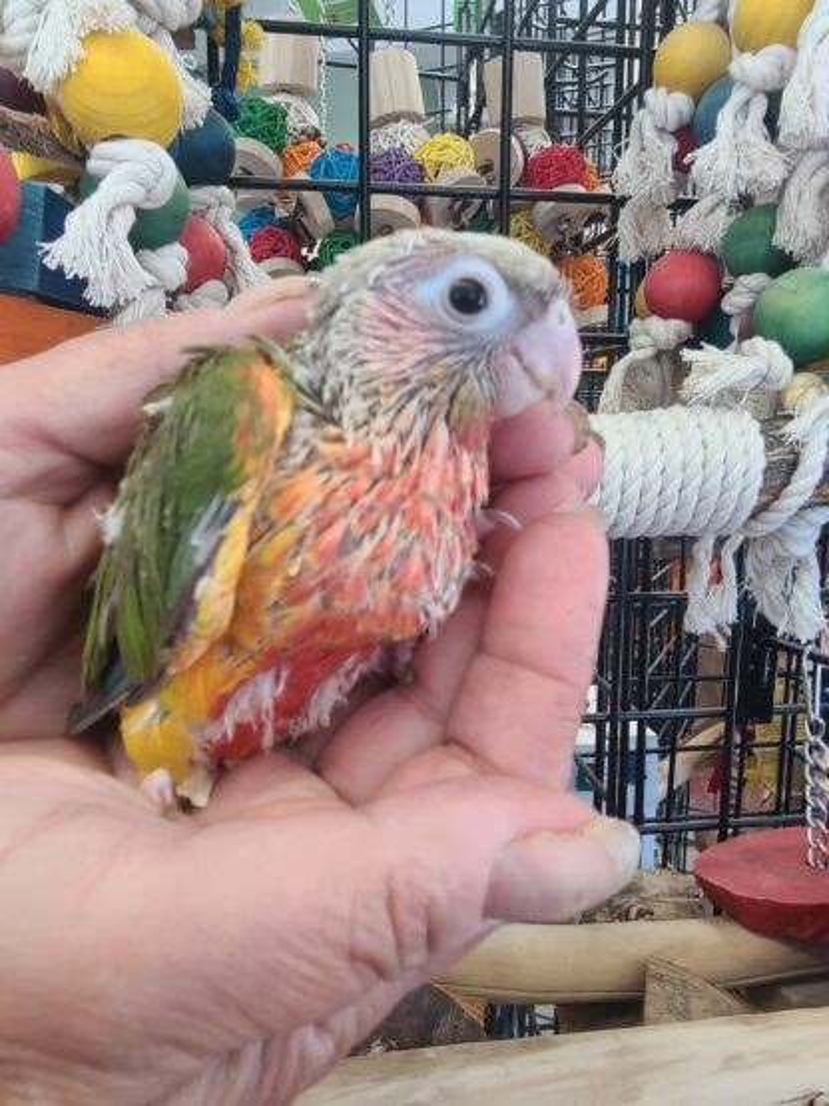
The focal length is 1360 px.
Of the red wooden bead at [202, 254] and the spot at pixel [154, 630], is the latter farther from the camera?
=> nope
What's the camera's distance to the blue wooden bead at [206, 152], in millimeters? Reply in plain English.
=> The camera sees the blue wooden bead at [206, 152] at a depth of 543 mm.
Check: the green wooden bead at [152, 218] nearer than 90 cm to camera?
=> yep
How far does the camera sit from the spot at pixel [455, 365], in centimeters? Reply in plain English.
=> Relative to the camera, the spot at pixel [455, 365] sits at a depth of 36.3 cm.
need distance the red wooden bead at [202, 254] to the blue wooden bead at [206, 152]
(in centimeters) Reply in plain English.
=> The distance of the red wooden bead at [202, 254] from the blue wooden bead at [206, 152] is about 4.1 cm.
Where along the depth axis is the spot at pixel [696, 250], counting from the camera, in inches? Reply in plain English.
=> The spot at pixel [696, 250] is at a depth of 22.5 in.
